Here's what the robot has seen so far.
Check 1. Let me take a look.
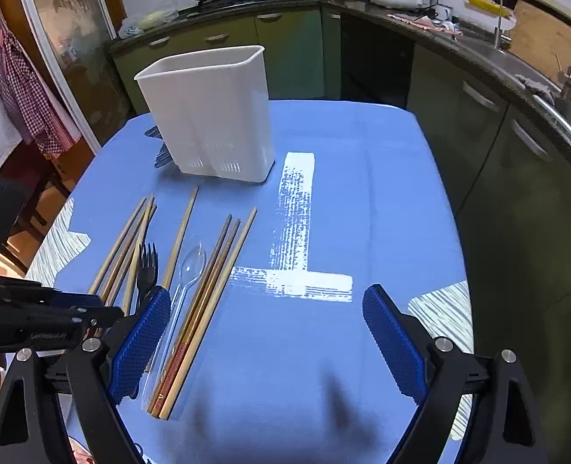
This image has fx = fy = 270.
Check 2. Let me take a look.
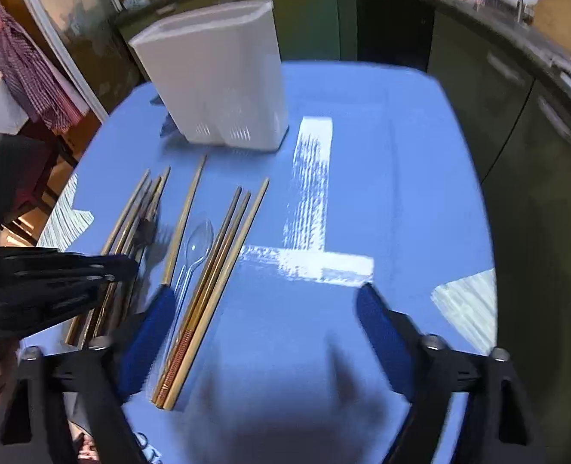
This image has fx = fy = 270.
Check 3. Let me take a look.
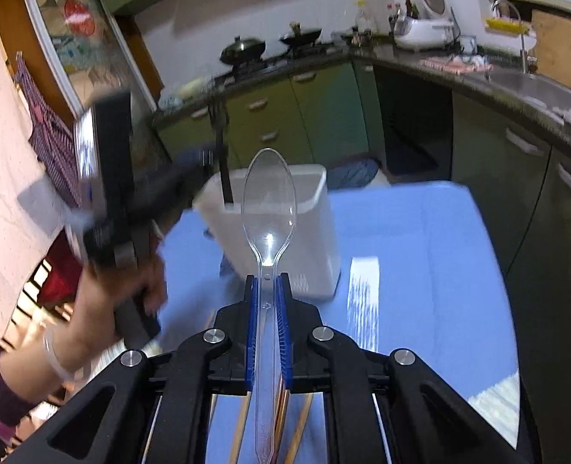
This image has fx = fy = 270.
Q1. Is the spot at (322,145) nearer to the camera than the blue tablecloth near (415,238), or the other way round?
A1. the blue tablecloth near (415,238)

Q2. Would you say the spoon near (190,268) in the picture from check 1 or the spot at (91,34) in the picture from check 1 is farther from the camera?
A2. the spot at (91,34) in the picture from check 1

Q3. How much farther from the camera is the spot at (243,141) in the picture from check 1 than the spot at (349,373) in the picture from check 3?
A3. 20.9 cm

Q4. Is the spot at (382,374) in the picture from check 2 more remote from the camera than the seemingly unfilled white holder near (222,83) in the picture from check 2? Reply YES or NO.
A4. NO

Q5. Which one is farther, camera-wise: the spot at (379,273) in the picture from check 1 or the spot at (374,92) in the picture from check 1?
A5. the spot at (374,92) in the picture from check 1

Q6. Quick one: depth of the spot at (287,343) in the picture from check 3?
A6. approximately 8.1 cm

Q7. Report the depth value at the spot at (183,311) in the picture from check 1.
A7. approximately 23.9 cm

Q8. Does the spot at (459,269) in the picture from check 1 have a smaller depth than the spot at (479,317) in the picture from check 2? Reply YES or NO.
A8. NO

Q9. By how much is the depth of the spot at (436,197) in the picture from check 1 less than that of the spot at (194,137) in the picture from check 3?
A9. 121.4 cm

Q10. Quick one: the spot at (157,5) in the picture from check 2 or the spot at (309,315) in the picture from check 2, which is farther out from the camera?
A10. the spot at (157,5) in the picture from check 2

